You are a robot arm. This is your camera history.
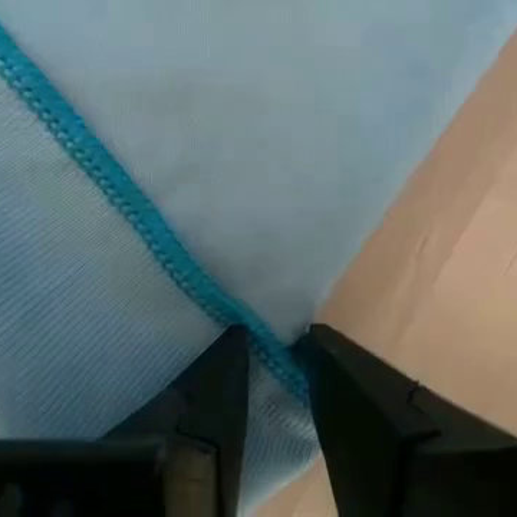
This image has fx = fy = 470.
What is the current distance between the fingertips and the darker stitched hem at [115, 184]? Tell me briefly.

The darker stitched hem at [115, 184] is 51 millimeters away.

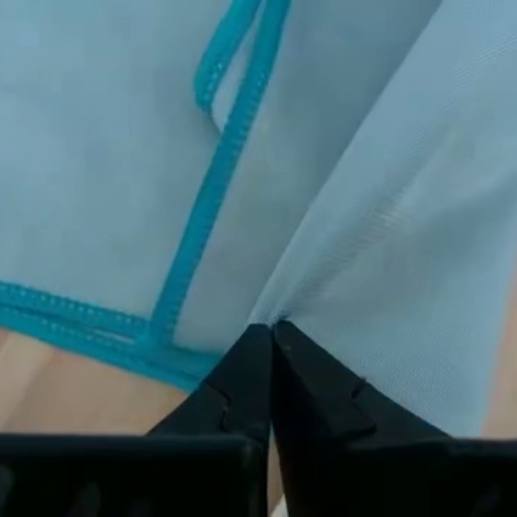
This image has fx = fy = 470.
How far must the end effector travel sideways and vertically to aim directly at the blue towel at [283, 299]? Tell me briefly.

Just 4 millimeters right and 7 millimeters up.

